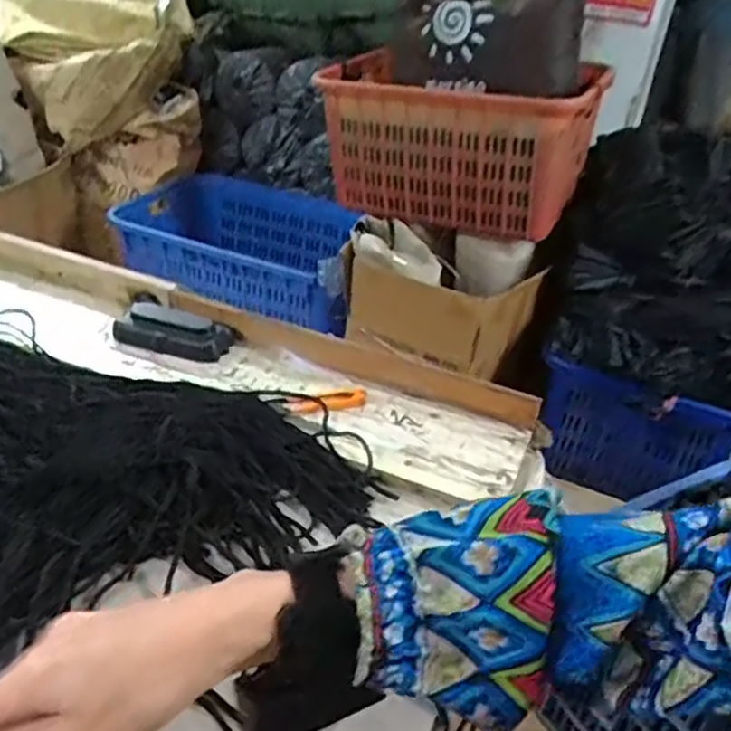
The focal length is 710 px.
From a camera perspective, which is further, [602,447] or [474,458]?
[602,447]

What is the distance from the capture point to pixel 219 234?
82.65 inches

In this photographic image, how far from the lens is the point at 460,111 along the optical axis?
1.304 meters

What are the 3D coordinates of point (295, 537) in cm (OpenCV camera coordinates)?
(-4.9, 12.1, 49.7)

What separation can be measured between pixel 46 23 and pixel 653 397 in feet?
5.438

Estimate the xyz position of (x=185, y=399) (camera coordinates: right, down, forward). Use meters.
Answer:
(-0.148, 0.028, 0.584)

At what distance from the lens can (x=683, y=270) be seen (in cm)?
144.2

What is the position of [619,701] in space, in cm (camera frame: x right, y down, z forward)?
(11.9, 15.8, 33.2)

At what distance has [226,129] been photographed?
2003 millimetres

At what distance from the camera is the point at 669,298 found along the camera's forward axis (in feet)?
4.692

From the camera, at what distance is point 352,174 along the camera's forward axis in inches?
59.88

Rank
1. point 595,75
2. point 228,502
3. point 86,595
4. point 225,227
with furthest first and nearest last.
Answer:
point 225,227 → point 595,75 → point 228,502 → point 86,595

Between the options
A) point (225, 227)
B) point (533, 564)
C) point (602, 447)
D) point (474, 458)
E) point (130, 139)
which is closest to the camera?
point (533, 564)

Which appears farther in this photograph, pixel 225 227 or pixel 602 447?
pixel 225 227

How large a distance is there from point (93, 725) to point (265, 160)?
1754 millimetres

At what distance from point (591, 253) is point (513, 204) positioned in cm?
20.1

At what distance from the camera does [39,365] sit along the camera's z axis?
618 millimetres

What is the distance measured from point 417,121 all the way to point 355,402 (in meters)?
0.911

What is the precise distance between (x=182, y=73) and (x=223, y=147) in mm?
236

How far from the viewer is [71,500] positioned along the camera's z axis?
47.7 centimetres

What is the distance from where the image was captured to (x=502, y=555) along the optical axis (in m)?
0.301

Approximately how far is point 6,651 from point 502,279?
1331mm

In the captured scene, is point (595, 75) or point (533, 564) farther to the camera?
point (595, 75)
